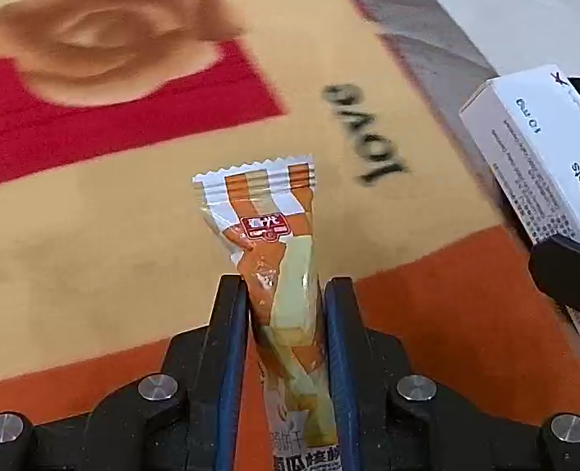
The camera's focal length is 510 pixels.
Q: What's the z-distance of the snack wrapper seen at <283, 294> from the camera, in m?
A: 0.11
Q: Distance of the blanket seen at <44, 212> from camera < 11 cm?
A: No
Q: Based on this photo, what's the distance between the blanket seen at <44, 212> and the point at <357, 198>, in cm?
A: 13
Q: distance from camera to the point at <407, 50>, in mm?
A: 986
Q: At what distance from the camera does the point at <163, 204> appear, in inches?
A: 8
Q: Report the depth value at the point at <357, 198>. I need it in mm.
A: 221
